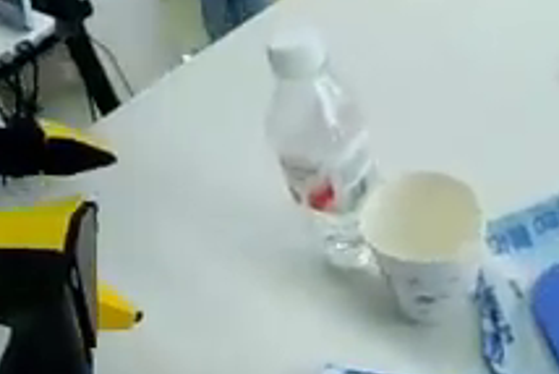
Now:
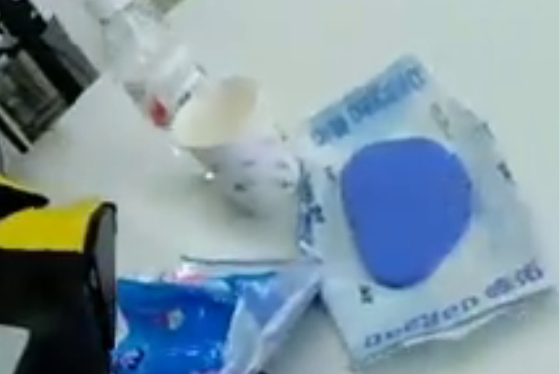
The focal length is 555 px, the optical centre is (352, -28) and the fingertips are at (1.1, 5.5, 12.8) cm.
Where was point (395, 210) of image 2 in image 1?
out of view
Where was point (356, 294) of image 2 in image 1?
out of view
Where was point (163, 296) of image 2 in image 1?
out of view
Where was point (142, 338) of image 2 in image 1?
out of view
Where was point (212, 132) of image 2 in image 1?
[421, 243]
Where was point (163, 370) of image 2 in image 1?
out of view
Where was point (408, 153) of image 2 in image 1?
out of view
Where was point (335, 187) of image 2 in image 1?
[524, 305]
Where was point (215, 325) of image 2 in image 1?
out of view
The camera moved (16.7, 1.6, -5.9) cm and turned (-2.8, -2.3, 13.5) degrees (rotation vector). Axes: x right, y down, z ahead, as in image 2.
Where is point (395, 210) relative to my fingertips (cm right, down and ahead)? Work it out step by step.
In image 1: out of view, so can't triangulate
Depth ≈ 29.8 cm
Right of the camera ≈ 2.5 cm
Down from the camera ≈ 13.7 cm
Offset = (right, down, depth) − fingertips = (2.5, 13.7, 29.8) − (1.1, 5.5, 12.8) = (1.4, 8.2, 17.0) cm
Between the fingers? no
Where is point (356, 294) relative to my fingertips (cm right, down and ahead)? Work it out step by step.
In image 1: out of view, so can't triangulate
Depth ≈ 25.9 cm
Right of the camera ≈ 0.2 cm
Down from the camera ≈ 17.1 cm
Offset = (right, down, depth) − fingertips = (0.2, 17.1, 25.9) − (1.1, 5.5, 12.8) = (-0.9, 11.6, 13.1) cm
Between the fingers? no
